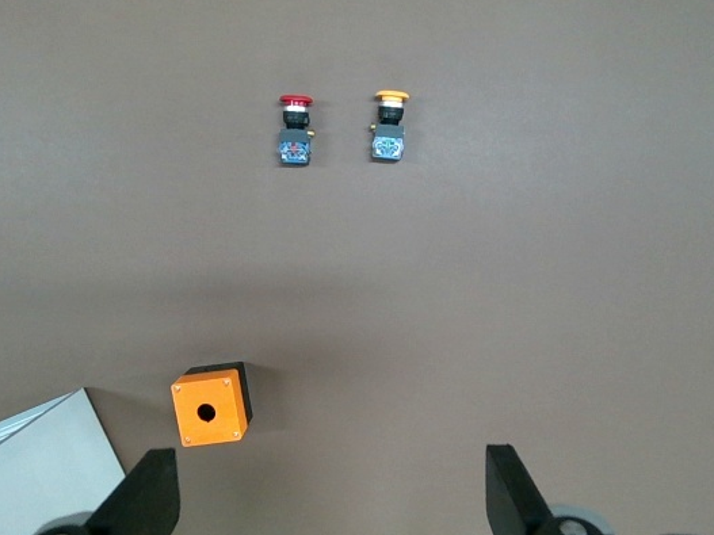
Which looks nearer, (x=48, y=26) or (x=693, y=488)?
(x=48, y=26)

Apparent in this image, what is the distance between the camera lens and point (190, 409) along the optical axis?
61.4cm

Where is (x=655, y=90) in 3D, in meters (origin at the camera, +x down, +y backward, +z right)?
(-0.210, -0.608, 0.353)

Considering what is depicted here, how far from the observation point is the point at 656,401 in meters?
0.660

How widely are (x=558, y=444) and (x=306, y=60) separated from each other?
57.5 cm

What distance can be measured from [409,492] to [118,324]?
43.4cm

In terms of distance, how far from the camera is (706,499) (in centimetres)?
67.6

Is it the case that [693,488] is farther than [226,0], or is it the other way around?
[693,488]

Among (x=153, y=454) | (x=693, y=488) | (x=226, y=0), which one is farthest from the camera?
(x=693, y=488)

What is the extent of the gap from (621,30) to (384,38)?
0.909 feet

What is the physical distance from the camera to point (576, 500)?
2.237 feet

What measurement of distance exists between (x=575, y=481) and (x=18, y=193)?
0.796m

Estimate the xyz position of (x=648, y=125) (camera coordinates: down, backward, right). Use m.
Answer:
(-0.170, -0.614, 0.347)

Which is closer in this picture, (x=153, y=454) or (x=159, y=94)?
(x=153, y=454)

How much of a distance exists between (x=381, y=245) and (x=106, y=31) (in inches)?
16.26

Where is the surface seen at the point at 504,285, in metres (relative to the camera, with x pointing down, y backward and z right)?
(0.022, -0.646, 0.183)

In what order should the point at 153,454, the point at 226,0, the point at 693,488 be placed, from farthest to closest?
the point at 693,488 > the point at 226,0 > the point at 153,454

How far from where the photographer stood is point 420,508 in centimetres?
69.0

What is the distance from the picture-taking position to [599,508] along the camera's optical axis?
68.3 cm

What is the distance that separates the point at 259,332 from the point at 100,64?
14.72 inches

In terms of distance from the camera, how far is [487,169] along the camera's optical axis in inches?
24.70

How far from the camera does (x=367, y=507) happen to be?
2.270 feet

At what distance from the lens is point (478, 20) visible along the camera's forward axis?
60.4 cm
